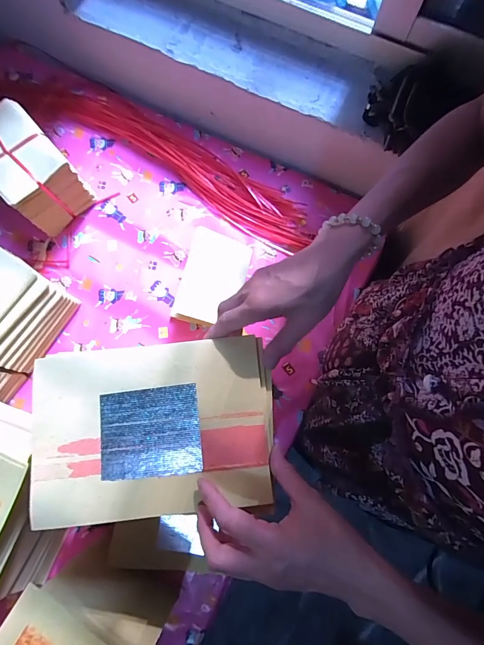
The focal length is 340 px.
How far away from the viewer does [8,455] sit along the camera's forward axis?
1.244ft

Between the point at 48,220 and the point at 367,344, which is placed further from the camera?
the point at 48,220

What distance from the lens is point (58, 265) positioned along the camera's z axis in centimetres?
65.5

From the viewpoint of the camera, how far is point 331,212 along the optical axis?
2.201ft

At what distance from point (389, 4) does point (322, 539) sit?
0.65 meters

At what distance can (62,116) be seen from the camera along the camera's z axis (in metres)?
0.70

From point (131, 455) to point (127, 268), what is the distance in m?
0.42

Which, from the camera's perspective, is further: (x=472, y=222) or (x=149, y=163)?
(x=149, y=163)

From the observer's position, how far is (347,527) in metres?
0.28

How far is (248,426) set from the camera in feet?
1.08

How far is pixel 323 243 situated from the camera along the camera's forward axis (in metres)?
0.30

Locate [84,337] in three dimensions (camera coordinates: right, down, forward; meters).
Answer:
(-0.293, 0.028, 0.630)

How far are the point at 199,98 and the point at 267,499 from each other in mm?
692

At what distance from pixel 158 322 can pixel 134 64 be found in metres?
0.50

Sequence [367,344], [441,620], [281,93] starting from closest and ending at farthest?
1. [441,620]
2. [367,344]
3. [281,93]

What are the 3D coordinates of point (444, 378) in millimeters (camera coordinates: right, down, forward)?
(147, 41, 246)

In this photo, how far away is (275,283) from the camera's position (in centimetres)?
29.9

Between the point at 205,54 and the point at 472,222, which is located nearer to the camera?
the point at 472,222

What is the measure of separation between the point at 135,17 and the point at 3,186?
0.38 m

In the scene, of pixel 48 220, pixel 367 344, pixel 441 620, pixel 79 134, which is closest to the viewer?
pixel 441 620

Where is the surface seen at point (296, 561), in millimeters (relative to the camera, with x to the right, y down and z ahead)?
(41, 183, 258)

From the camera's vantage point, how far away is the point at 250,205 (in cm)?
66.0

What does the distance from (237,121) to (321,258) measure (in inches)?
19.66
